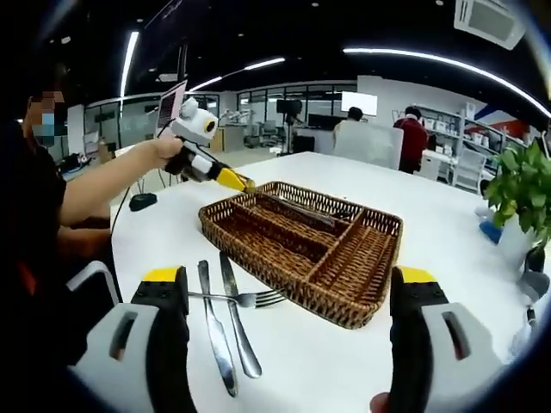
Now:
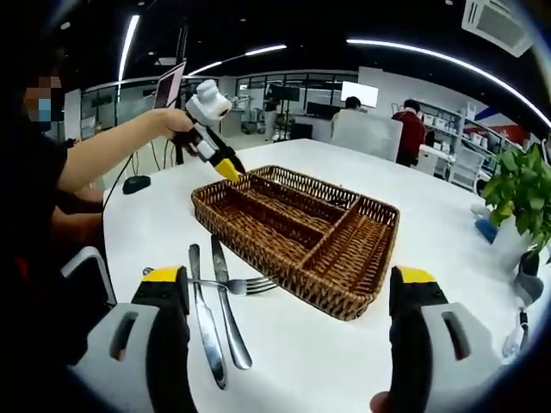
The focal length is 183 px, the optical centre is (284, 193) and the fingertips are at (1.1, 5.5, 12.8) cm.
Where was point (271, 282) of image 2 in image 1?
[279, 295]
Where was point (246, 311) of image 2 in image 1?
[256, 324]
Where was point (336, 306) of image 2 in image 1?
[342, 316]
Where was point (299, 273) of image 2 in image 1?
[306, 285]
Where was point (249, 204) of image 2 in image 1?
[255, 220]
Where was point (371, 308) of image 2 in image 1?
[376, 316]
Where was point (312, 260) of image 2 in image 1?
[318, 273]
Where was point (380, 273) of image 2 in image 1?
[385, 282]
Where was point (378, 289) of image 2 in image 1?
[382, 298]
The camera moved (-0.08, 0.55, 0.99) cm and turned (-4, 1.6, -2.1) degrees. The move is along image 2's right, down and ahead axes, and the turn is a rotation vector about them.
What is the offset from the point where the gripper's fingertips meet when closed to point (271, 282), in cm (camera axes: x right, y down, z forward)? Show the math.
Match in image 1: (279, 295)
Lens distortion: too large to triangulate
Depth by eye ≈ 22.6 cm
Right of the camera ≈ -1.8 cm
Down from the camera ≈ 12.0 cm
Offset = (right, down, depth) − fingertips = (-1.8, 12.0, 22.6) − (1.1, 5.5, 12.8) = (-2.9, 6.5, 9.8) cm
Between the fingers? no
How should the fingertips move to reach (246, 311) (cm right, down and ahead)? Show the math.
Match in image 1: (256, 324)
Lens distortion: too large to triangulate
Depth by eye ≈ 17.8 cm
Right of the camera ≈ -4.4 cm
Down from the camera ≈ 13.8 cm
Offset = (right, down, depth) − fingertips = (-4.4, 13.8, 17.8) − (1.1, 5.5, 12.8) = (-5.5, 8.3, 5.0) cm
Between the fingers? no
